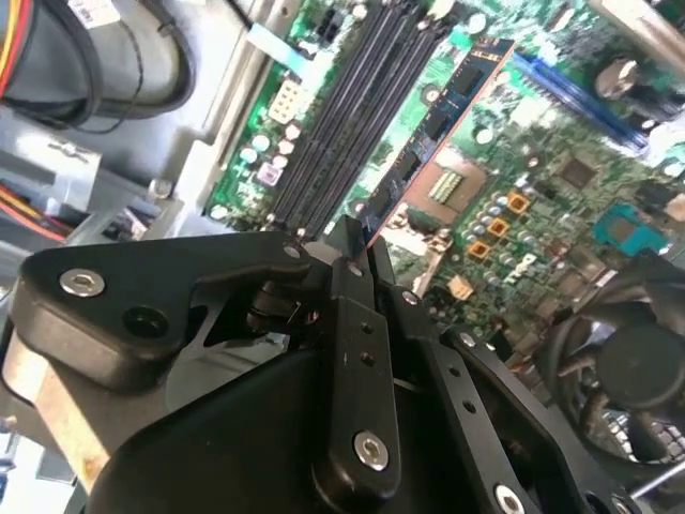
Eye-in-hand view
d(the fan @ x=632, y=375, the green motherboard @ x=535, y=181): 118 mm.
the spot at x=557, y=93 distance to camera: 227 mm.
the fan @ x=632, y=375 vs the green motherboard @ x=535, y=181 farther: The green motherboard.
